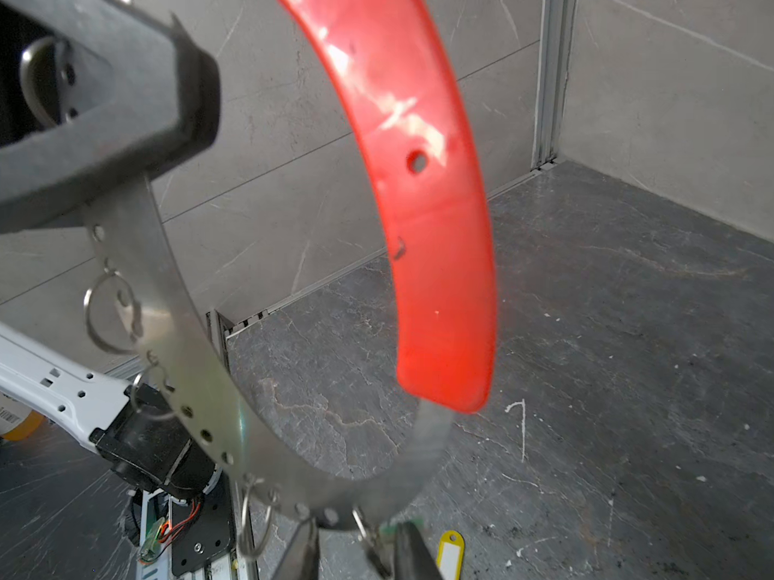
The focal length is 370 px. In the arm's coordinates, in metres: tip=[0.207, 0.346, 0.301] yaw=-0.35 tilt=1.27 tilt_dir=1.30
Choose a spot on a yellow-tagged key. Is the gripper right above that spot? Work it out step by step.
Yellow-tagged key: at (451, 546)
Going straight down, the gripper lands at: (352, 537)
Offset right in the image ~ 0.021 m
Offset up in the image ~ 0.077 m, after correcting for the viewing angle (in raw pixels, the point is below the landing spot)
Image right, in the arm's axes = (cos(yaw), sin(yaw)) = (cos(-0.35), sin(-0.35)) = (0.939, -0.343)
Image up, in the arm's axes = (-sin(yaw), cos(yaw)) = (0.343, 0.939)
Move = offset right * image right + offset up * image up = 0.021 * (0.939, -0.343) + 0.077 * (0.343, 0.939) = (0.046, 0.065) m
Goal = tip + move = (0.207, 0.346) + (0.046, 0.065) = (0.253, 0.411) m
Distance to move = sqrt(0.046**2 + 0.065**2) = 0.080 m
Lined up (within 0.02 m)? 0.080 >= 0.02, so no
